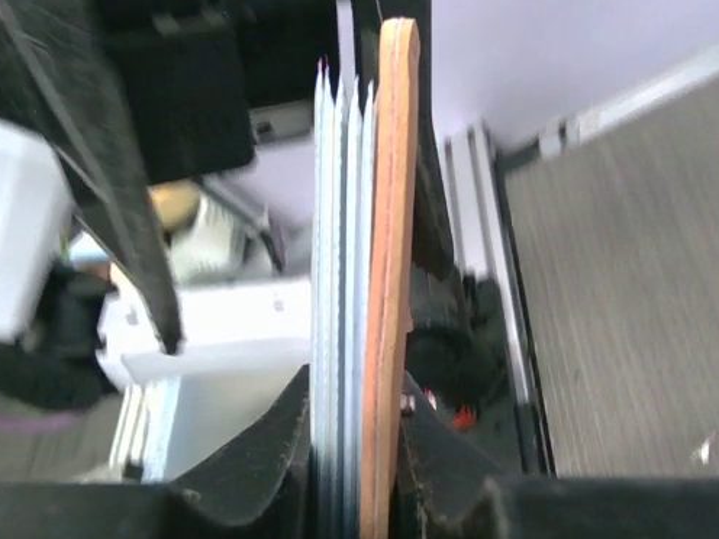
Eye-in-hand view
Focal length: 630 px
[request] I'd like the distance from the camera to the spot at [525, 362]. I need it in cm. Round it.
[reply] Looks like 51 cm.
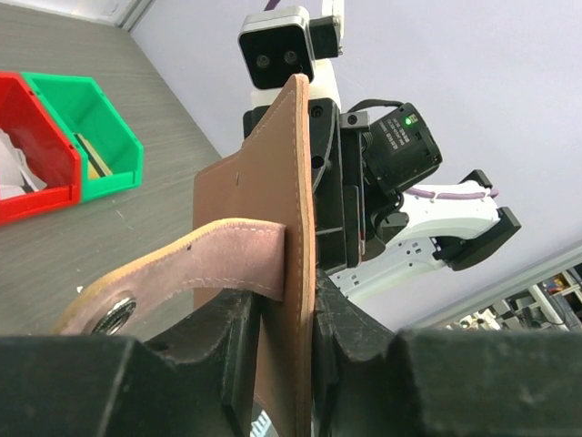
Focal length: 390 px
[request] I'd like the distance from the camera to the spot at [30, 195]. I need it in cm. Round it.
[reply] Looks like 46 cm.
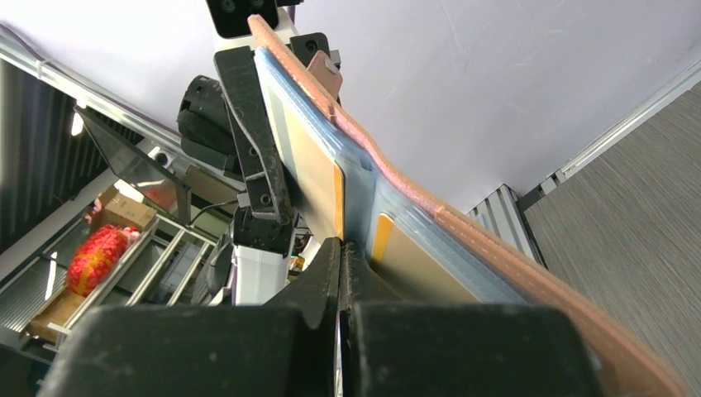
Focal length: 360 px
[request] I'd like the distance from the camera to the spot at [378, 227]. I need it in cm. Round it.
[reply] Looks like 11 cm.
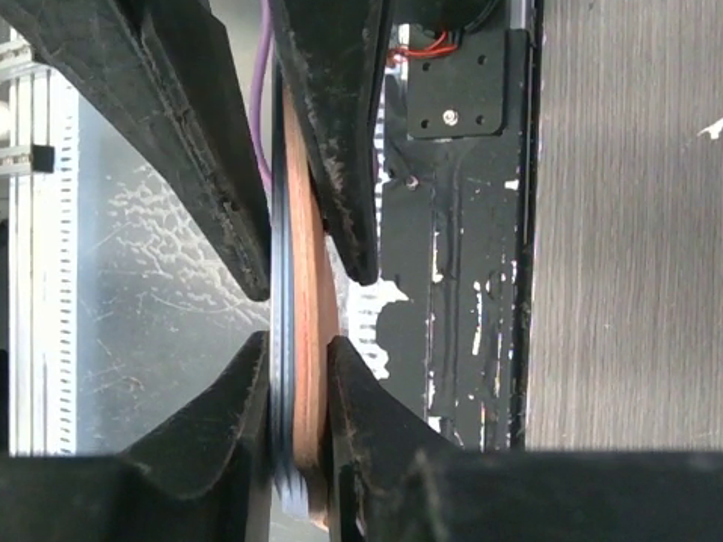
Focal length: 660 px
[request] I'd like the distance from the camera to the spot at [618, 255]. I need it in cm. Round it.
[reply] Looks like 41 cm.
